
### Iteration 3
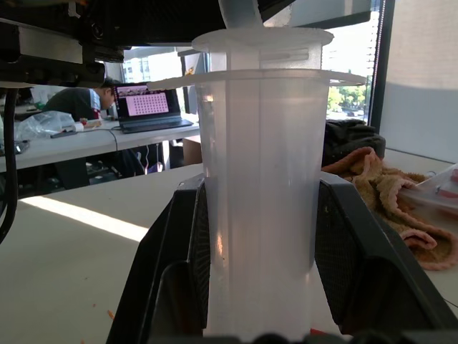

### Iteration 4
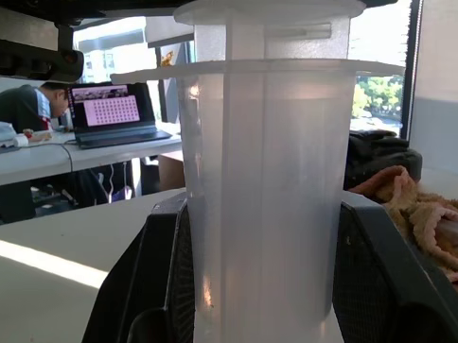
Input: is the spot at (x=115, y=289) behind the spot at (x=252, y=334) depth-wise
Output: no
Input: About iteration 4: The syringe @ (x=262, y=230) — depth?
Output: around 7.9 cm
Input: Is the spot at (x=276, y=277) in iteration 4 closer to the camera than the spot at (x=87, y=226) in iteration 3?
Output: yes
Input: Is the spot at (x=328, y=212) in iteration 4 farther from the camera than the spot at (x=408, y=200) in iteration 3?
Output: no
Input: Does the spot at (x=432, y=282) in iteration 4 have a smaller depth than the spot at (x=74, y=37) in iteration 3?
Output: yes
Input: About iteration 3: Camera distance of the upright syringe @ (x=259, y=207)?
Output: around 8.0 cm
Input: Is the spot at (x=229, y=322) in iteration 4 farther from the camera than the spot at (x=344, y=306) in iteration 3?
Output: yes
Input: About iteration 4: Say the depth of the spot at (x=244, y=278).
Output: around 8.3 cm
